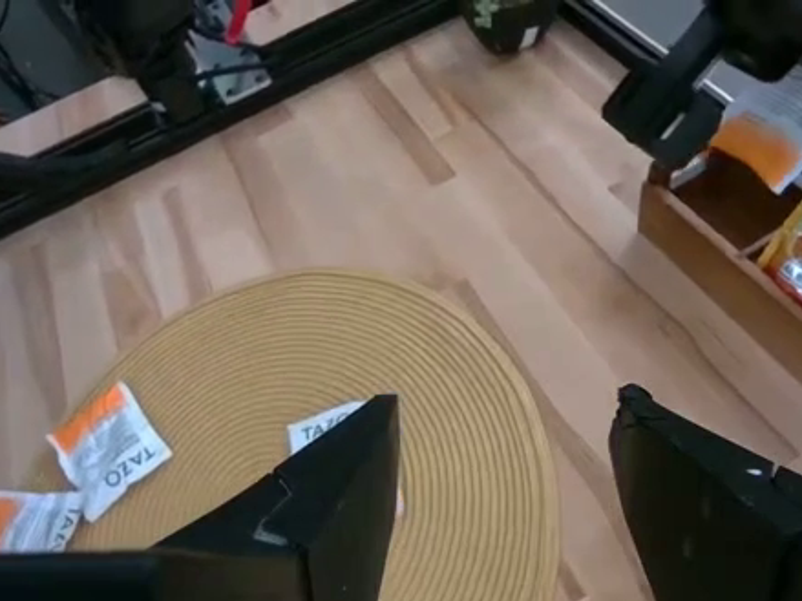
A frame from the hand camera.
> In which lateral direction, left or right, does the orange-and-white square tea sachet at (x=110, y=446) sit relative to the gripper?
I'd say left.
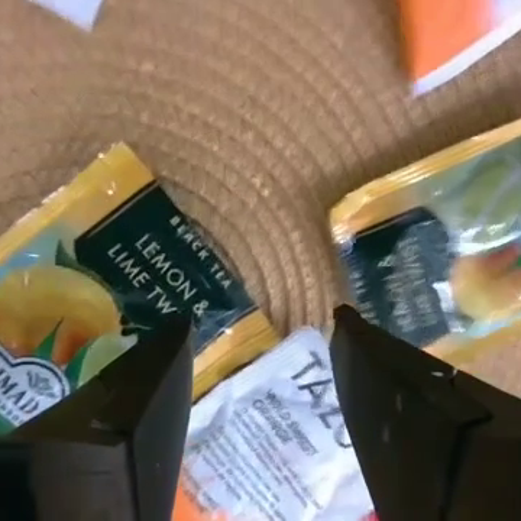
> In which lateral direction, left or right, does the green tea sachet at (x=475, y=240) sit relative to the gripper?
I'd say right.
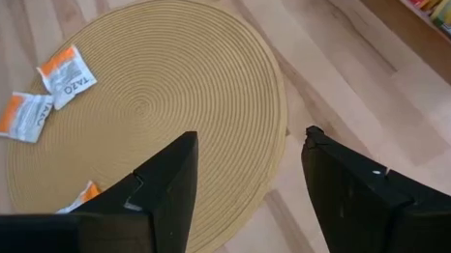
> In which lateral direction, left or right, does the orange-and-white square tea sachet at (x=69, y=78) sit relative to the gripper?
I'd say left.
